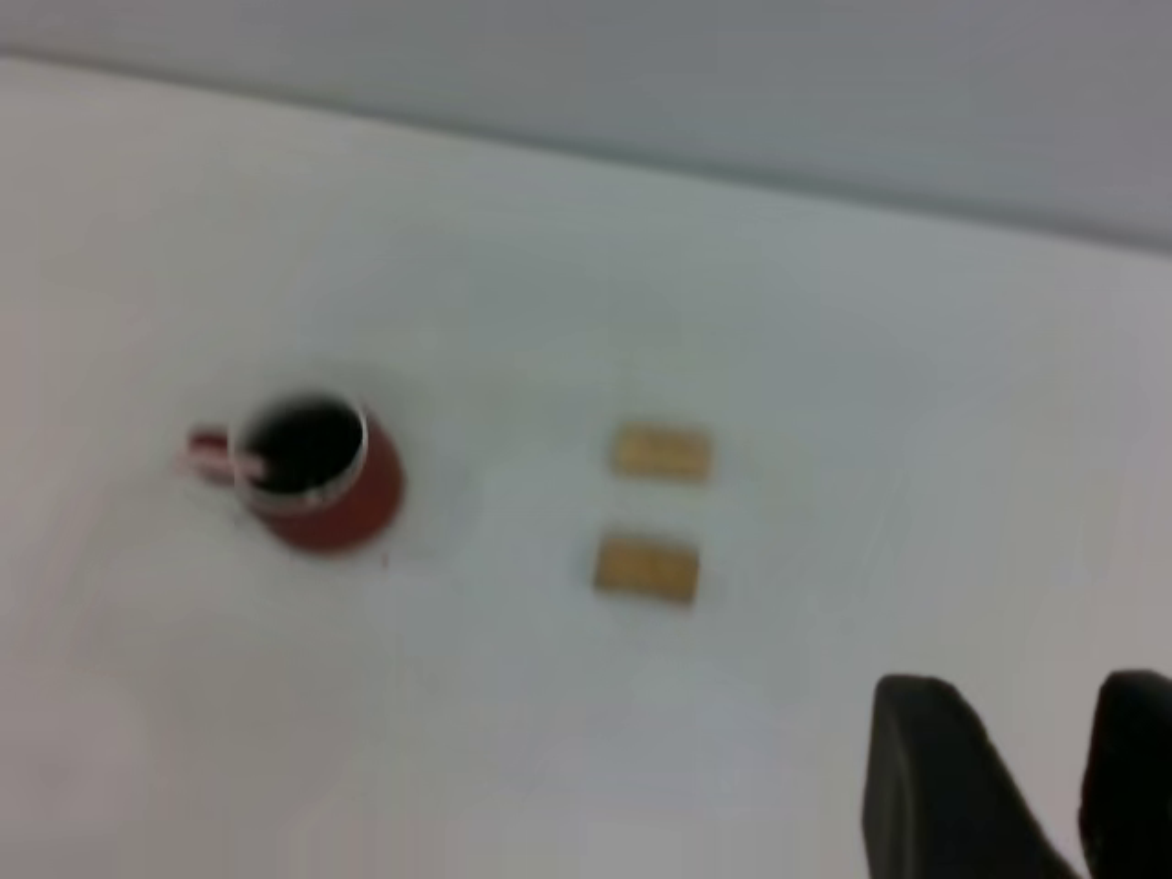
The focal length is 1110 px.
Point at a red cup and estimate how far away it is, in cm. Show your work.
Location: (312, 466)
Edges: (240, 498), (393, 448)
Apparent span = sqrt((393 - 240)^2 + (498 - 448)^2) = 161 px
Physical span: about 10.2 cm
Depth = focal length * physical span / apparent span = 1110 * 10.2 / 161 = 70.3 cm
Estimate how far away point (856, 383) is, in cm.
76.0
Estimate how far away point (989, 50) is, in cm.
67.9
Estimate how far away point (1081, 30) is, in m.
0.648
